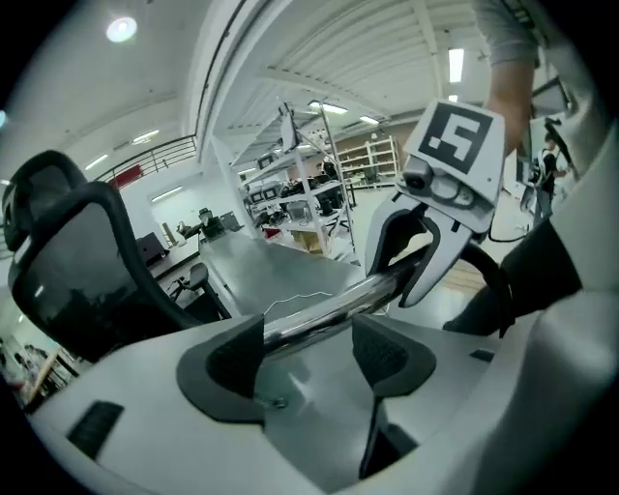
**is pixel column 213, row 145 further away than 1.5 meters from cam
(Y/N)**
Y.

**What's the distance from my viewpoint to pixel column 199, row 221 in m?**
Its depth is about 5.10 meters.

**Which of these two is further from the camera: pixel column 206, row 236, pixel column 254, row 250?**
Pixel column 206, row 236 is further away.

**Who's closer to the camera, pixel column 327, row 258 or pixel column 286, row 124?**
Pretty sure it's pixel column 286, row 124.

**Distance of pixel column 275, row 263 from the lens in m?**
I'd say 1.94 meters.

